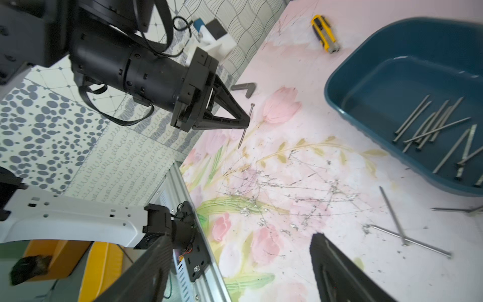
How far left/right must the TCP travel to sit in line with the storage box at pixel (365, 75)?
Answer: right by 237 millimetres
Vertical misalignment, gripper frame, to the storage box at pixel (365, 75): how much and which way?
Answer: up by 58 millimetres
How far forward until the jaws are level with the storage box at pixel (365, 75)?
Answer: 282 millimetres
